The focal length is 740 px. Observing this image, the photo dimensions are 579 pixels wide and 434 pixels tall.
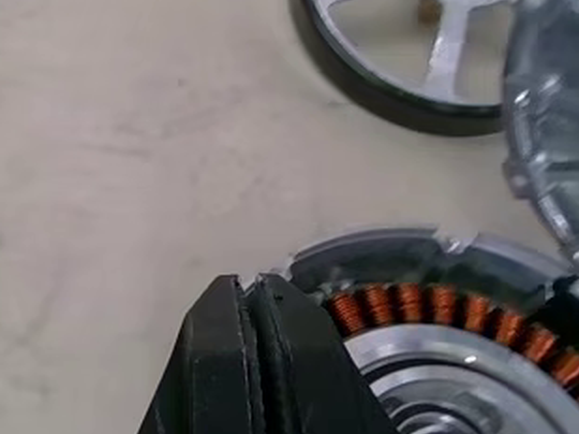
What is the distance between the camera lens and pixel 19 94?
0.165 metres

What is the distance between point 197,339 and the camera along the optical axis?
0.081 meters

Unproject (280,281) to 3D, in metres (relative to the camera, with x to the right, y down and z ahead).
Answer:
(-0.001, 0.009, 0.102)

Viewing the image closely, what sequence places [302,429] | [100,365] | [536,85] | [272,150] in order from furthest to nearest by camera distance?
[272,150] > [100,365] > [536,85] > [302,429]

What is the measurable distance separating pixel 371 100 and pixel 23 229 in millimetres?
83

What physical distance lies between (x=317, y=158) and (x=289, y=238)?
2.3 centimetres

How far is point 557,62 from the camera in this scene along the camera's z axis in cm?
10.4

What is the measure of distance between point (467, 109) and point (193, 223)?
0.064 metres

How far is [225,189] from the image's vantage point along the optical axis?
16.2 centimetres

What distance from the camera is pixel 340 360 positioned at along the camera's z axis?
3.08 inches

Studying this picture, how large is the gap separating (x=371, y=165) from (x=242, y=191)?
0.100 ft

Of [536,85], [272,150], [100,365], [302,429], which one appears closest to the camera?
[302,429]

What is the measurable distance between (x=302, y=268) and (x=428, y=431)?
0.033 meters

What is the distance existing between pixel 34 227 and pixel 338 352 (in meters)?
0.092

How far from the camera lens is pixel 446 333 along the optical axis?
126 millimetres

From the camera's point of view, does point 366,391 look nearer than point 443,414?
Yes

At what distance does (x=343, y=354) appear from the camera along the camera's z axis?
0.260 feet

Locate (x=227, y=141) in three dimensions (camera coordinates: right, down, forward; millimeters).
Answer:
(-14, -17, 170)

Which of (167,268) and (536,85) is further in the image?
(167,268)

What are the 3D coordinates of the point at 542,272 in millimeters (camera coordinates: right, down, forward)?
(40, 9, 128)

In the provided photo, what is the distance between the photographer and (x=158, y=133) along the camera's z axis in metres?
0.167

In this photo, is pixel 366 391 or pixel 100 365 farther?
pixel 100 365

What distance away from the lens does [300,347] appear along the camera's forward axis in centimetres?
7.9
